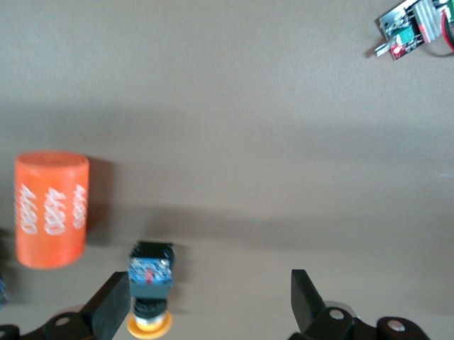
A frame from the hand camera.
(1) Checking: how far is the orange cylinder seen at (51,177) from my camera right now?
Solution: 19.2 centimeters
